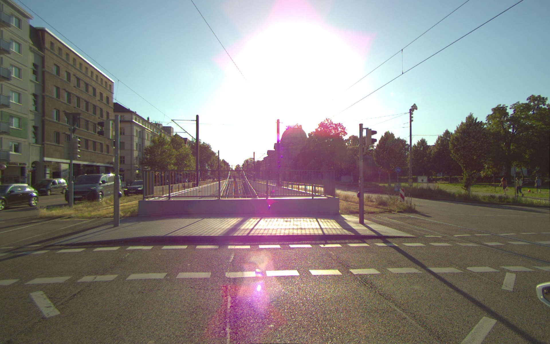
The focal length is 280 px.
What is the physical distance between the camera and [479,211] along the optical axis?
12967 millimetres

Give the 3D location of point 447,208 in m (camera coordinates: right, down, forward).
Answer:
(8.57, 1.67, 14.21)

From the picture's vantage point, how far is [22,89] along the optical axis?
110 feet

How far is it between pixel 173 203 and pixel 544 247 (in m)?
11.2

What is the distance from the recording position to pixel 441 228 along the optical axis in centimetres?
850

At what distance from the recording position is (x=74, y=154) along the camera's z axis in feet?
46.6

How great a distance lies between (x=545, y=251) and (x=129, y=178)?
6364 cm

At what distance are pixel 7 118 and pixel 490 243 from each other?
44.1 m

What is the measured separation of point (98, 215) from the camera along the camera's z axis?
36.3 feet

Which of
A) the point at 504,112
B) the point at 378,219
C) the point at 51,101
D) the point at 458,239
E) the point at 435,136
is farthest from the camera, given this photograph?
the point at 435,136

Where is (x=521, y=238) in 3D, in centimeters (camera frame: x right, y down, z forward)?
(640, 162, 738)

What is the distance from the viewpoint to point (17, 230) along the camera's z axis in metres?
7.88

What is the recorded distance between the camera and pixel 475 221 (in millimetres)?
9934

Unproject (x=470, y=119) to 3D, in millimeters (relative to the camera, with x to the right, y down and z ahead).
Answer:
(17626, -4802, 25703)

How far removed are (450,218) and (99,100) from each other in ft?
198

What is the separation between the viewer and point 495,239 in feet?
23.6

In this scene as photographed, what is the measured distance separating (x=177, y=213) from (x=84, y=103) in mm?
49399

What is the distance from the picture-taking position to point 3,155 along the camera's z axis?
29.8m

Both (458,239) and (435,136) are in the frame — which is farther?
(435,136)

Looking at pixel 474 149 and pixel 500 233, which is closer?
pixel 500 233

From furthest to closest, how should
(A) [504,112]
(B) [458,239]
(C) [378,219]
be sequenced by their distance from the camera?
(A) [504,112]
(C) [378,219]
(B) [458,239]

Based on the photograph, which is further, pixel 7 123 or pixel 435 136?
pixel 435 136

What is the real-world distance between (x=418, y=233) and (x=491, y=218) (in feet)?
17.9
